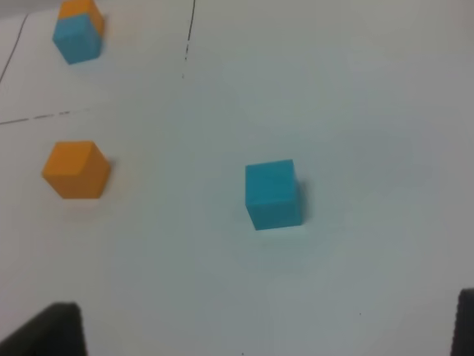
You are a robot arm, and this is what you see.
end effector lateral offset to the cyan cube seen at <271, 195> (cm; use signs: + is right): +1.7
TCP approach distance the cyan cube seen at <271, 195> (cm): 25.7
